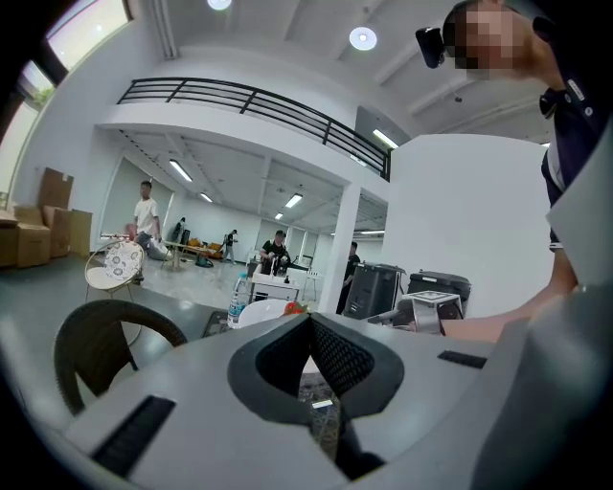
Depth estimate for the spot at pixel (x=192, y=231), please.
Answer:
4.72 meters.
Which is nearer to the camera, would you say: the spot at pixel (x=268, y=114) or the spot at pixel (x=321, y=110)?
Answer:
The spot at pixel (x=268, y=114).
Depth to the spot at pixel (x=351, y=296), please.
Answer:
1.84 meters.
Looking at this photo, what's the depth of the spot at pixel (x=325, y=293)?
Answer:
2.23 meters.
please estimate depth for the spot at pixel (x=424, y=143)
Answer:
1.90 meters.
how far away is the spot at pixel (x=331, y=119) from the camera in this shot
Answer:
2.20 meters.
